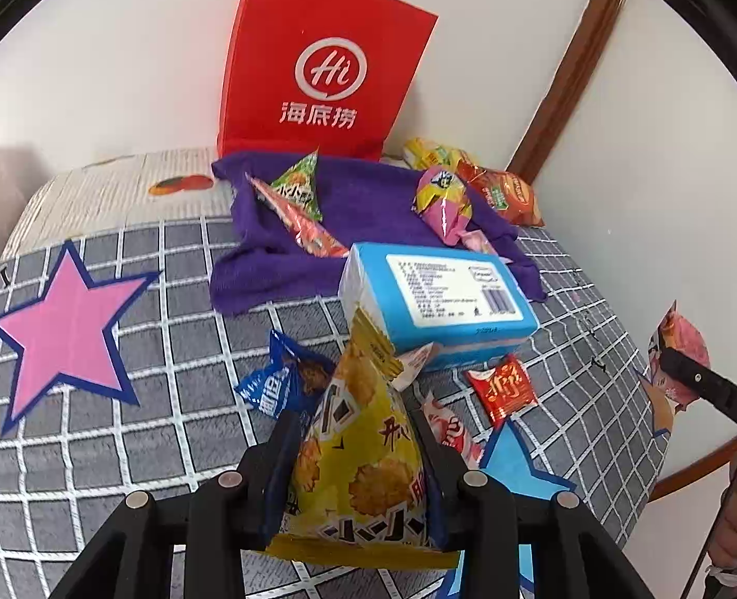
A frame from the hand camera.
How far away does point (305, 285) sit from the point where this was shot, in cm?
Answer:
around 25.4 cm
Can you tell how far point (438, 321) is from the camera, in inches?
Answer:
around 8.3 in
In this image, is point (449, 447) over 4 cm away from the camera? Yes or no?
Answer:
yes
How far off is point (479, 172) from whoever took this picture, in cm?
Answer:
around 48.3 cm
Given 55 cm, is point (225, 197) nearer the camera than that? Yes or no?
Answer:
yes
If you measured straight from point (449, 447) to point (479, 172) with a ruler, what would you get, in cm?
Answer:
around 49.8 cm
